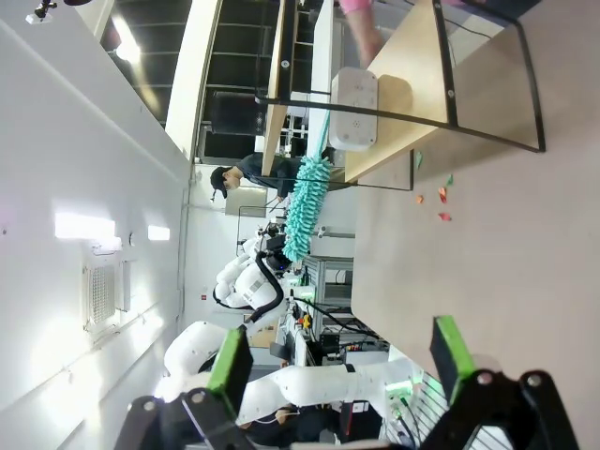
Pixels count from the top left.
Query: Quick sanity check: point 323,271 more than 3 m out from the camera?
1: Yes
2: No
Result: 2
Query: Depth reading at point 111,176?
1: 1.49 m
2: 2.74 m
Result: 2
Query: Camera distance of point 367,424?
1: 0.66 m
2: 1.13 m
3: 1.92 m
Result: 3
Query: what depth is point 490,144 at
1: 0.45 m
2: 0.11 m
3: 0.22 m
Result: 1
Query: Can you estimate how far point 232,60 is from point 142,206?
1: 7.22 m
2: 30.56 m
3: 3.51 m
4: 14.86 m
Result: 3
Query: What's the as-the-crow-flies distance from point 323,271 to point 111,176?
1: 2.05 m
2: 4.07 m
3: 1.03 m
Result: 1
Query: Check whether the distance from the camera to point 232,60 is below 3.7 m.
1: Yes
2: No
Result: 2
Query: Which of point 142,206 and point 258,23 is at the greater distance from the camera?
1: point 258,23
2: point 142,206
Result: 1
